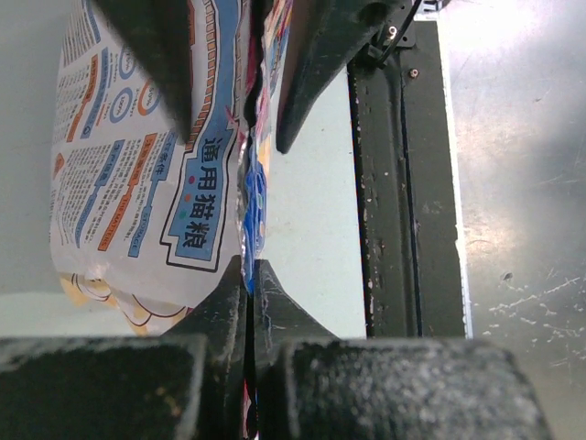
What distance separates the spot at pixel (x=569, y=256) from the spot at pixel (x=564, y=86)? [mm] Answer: 226
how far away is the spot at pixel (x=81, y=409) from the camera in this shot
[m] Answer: 0.029
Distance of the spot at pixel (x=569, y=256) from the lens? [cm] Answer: 53.6
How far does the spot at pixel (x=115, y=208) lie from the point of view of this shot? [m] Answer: 0.209
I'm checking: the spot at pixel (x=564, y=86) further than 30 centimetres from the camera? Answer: Yes
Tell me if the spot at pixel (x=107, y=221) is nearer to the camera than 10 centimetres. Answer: No
